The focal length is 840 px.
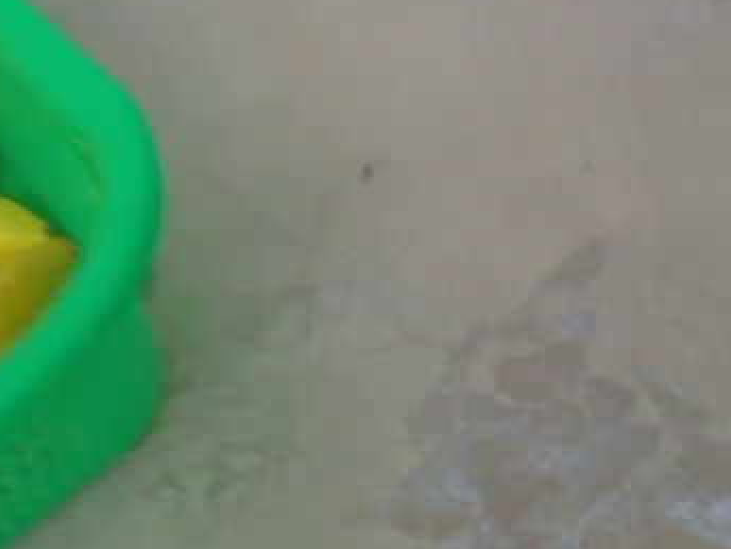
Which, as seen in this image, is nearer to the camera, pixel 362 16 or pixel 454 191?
pixel 454 191

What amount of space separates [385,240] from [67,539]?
0.14 metres

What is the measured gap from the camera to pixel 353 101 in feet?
1.13

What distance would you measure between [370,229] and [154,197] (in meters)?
0.12

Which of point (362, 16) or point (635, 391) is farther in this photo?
point (362, 16)

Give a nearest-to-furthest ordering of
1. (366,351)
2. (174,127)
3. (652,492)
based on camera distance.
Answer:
1. (652,492)
2. (366,351)
3. (174,127)

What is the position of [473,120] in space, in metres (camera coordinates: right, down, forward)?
(0.041, -0.058, 0.325)

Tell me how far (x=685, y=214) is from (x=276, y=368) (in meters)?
0.14

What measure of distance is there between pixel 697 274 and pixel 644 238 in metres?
0.02

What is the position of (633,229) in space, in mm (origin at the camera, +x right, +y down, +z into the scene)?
(89, -15, 282)

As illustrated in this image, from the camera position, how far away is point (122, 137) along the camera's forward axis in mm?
209

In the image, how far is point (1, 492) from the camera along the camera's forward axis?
22.3 cm

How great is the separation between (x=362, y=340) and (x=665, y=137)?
13.0cm

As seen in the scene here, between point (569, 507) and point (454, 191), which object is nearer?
point (569, 507)

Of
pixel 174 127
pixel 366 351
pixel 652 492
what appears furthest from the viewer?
pixel 174 127

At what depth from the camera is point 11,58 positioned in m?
0.24

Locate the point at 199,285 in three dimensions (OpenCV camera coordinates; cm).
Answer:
(-6.0, 0.4, 30.4)

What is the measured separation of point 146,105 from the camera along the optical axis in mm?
365

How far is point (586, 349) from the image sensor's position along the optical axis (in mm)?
260

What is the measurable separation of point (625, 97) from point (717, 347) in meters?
0.11

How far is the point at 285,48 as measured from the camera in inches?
14.58

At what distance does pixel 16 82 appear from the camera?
0.817ft

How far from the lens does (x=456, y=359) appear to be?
0.27 m
